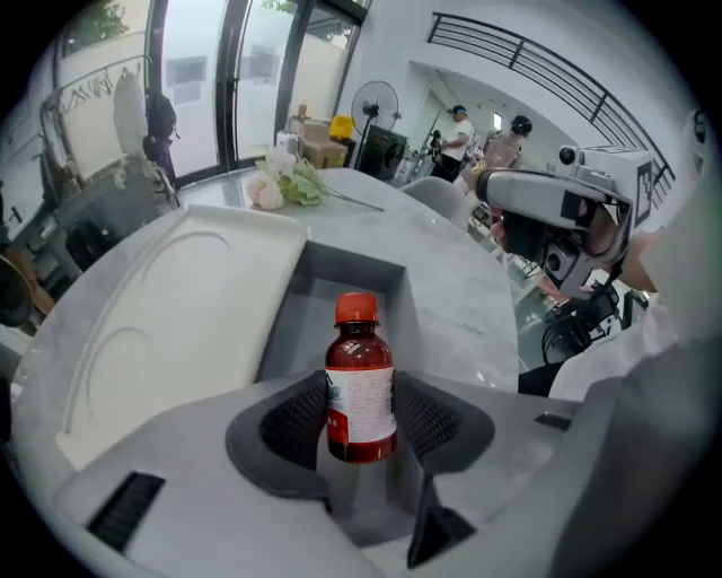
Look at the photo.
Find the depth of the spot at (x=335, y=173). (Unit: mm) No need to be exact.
484 mm
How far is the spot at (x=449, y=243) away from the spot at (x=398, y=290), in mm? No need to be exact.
304 mm
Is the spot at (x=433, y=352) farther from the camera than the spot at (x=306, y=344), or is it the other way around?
the spot at (x=433, y=352)
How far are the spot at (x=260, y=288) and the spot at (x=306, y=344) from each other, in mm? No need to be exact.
75 mm
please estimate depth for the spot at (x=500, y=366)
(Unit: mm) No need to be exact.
221 mm
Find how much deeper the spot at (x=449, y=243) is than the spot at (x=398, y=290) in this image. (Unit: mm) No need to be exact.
207 mm
